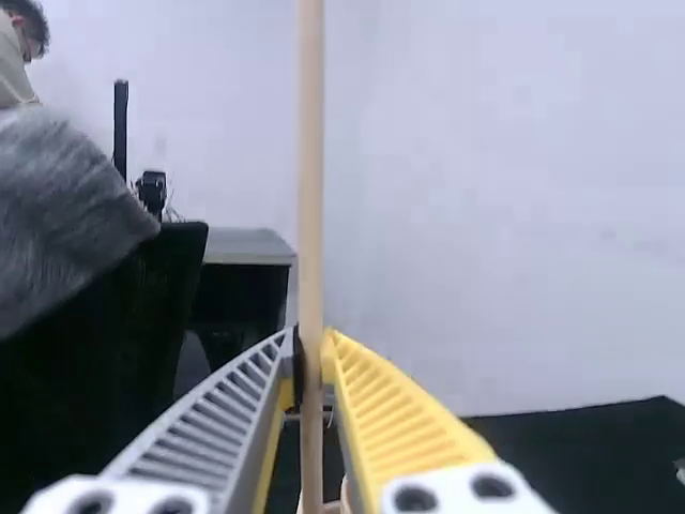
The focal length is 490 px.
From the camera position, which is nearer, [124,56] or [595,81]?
[595,81]

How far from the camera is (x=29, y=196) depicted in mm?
317

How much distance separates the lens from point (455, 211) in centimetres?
112.7

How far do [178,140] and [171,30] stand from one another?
1.058 ft

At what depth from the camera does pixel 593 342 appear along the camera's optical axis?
2.657 ft

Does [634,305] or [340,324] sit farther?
[340,324]

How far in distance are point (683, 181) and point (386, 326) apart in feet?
2.844

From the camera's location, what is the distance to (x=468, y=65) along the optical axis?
42.91 inches

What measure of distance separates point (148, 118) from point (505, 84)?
3.422 ft

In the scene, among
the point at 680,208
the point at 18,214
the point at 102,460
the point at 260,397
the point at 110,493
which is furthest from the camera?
the point at 680,208

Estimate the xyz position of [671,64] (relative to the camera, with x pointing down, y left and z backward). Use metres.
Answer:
(-0.273, -0.501, -0.712)

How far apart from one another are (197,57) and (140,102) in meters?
0.220

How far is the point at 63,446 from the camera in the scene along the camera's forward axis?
0.530m

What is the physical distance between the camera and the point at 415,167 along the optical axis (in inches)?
50.15

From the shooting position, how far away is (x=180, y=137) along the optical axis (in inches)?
59.68

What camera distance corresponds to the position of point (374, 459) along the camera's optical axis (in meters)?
0.085

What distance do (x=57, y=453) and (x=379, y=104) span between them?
3.983ft

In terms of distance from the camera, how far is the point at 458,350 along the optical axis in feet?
3.684

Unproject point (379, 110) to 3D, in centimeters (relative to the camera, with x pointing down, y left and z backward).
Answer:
(-41.4, -14.4, -144.2)

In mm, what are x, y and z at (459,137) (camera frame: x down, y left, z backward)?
(-258, -294, -1111)

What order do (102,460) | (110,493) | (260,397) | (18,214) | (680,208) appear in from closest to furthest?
(110,493), (260,397), (18,214), (102,460), (680,208)

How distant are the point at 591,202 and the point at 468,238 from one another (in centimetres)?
30.5
